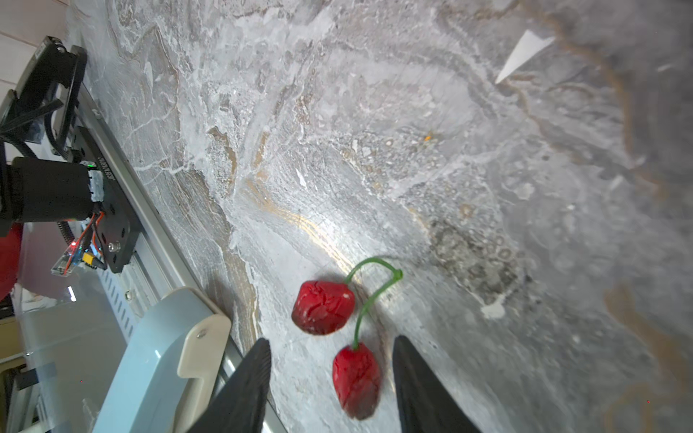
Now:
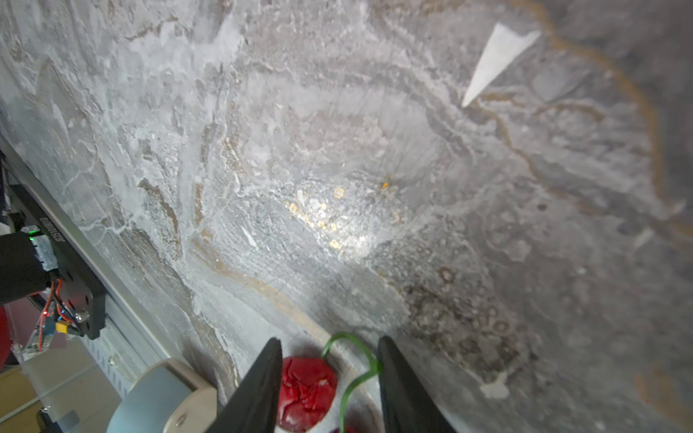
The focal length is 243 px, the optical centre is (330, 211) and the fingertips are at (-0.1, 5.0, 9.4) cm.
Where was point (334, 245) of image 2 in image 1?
[376, 186]
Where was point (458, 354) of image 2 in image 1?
[466, 279]
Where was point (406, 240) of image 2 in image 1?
[438, 181]
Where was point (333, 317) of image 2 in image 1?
[362, 248]
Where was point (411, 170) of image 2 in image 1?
[450, 127]
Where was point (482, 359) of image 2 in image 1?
[486, 283]
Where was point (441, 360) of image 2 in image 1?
[451, 285]
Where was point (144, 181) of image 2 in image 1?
[214, 128]
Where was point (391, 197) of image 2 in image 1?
[431, 148]
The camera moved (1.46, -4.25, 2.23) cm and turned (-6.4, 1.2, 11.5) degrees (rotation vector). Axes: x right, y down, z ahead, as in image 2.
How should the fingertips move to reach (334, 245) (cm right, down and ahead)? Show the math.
Match in image 1: (376, 186)
Lens distortion: small
Without the rotation = (376, 186) rotated by (6.4, -1.2, -11.5) degrees = (363, 150)
Shift in y = 150 - 245 = -95 px
Pixels from centre = 150 - 211 = -61 px
Depth = (focal length * move down - pixels from centre * move ahead) / shift = (243 * (-4.25) - (-61) * 2.23) / (-95) = (-1032.75 - (-136.03)) / (-95) = -896.72 / (-95) = 9.4 cm
Right of the camera = (x - centre x) * depth / focal length = (334 - 330) * 9.4 / 243 = 0.2 cm
Down from the camera = (y - centre y) * depth / focal length = (245 - 211) * 9.4 / 243 = 1.3 cm
From the fingertips = (right, down, depth) - fingertips = (0.2, 1.3, 9.4) - (-0.1, 5.0, 9.4) = (0.3, -3.7, 0.0) cm
Would the fingertips close on that exact spot? no
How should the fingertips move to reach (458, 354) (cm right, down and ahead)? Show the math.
Match in image 1: (466, 279)
Lens distortion: small
Without the rotation = (466, 279) rotated by (6.4, -1.2, -11.5) degrees = (465, 223)
Shift in y = 223 - 354 = -131 px
Pixels from centre = 223 - 211 = 12 px
Depth = (focal length * move down - pixels from centre * move ahead) / shift = (243 * (-4.25) - 12 * 2.23) / (-131) = (-1032.75 - 26.76) / (-131) = -1059.51 / (-131) = 8.1 cm
Right of the camera: about 4.3 cm
Down from the camera: about 4.5 cm
From the fingertips = (right, down, depth) - fingertips = (4.3, 4.5, 8.1) - (-0.1, 5.0, 9.4) = (4.4, -0.5, -1.3) cm
Would the fingertips close on that exact spot? maybe
